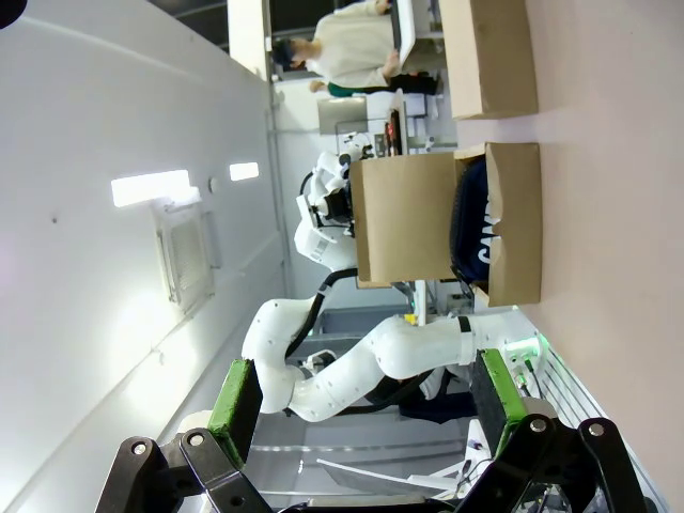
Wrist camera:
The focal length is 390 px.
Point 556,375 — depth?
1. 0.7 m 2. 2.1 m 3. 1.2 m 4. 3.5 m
1
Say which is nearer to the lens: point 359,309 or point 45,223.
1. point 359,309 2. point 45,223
2
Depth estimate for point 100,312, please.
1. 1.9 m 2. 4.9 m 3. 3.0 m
1
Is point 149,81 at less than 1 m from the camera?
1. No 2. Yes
1
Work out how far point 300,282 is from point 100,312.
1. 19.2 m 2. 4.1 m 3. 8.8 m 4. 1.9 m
2
